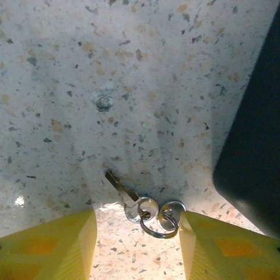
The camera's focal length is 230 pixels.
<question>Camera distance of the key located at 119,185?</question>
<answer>around 8.9 cm</answer>
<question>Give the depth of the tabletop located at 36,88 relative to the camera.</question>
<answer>around 7.4 cm</answer>
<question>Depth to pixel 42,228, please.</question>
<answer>around 7.4 cm</answer>
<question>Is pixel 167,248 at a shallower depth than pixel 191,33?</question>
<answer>no</answer>
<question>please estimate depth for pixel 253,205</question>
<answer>around 8.1 cm</answer>
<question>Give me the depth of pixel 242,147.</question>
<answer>around 8.9 cm</answer>
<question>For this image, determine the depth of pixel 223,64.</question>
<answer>around 8.7 cm</answer>
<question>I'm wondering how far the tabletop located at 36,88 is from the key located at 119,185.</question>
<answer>around 4.6 cm</answer>
